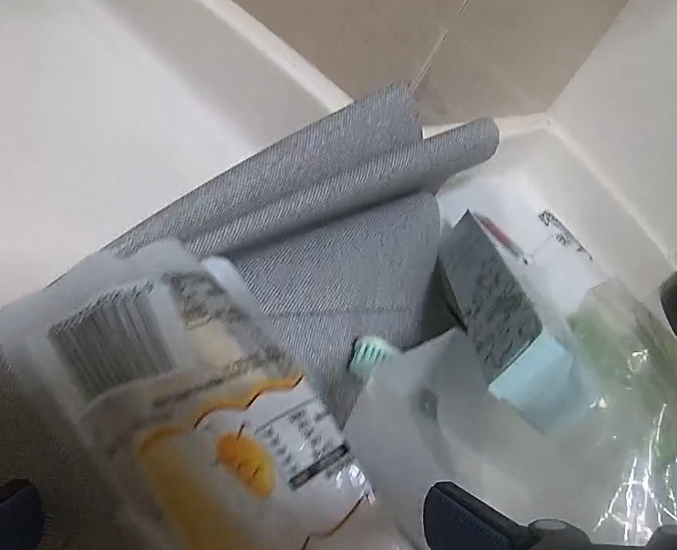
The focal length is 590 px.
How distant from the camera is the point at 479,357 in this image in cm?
21.5

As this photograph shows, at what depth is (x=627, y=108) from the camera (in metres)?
0.412

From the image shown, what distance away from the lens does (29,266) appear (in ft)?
0.692

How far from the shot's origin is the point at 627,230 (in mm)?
425

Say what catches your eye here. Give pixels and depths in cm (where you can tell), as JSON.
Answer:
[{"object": "grey cloth", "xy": [318, 260], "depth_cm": 23.9}, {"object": "clear food wrapper", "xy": [223, 441]}, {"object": "sponge", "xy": [514, 322], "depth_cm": 20.6}, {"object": "small mint-green cap", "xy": [369, 354]}]

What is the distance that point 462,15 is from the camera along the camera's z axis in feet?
0.818

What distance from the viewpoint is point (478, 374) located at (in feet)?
0.704

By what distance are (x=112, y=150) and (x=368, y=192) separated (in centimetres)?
12.9

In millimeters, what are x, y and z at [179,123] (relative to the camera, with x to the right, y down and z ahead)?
(-85, -85, 309)

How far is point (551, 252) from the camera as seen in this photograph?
38.0 cm

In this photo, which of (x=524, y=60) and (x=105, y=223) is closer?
(x=105, y=223)

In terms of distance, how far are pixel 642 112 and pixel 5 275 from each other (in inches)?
17.32

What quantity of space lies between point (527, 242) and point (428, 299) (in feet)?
0.459

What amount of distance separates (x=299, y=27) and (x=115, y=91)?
0.110 metres

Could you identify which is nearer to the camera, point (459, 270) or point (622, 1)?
point (459, 270)

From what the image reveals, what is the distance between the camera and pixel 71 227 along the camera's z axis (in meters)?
0.232

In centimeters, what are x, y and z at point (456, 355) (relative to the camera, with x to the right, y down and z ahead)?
(4.5, 3.0, 22.0)

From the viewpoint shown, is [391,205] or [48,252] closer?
[48,252]
